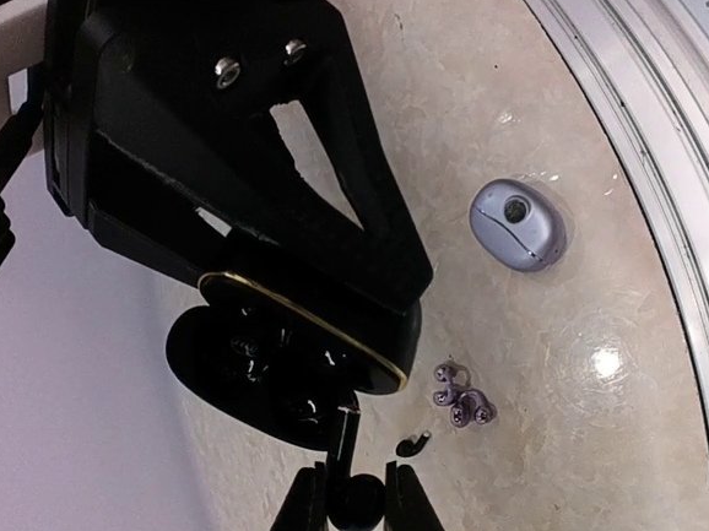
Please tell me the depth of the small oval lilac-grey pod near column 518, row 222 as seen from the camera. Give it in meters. 0.238
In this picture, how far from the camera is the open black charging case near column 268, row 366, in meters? 0.103
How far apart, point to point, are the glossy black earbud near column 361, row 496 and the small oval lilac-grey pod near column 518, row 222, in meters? 0.193
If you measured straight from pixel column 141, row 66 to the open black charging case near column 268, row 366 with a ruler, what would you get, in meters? 0.072
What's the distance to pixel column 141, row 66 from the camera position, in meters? 0.062
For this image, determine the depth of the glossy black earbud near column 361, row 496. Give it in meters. 0.086
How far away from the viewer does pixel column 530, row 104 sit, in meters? 0.254
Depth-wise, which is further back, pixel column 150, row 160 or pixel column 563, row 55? pixel column 563, row 55
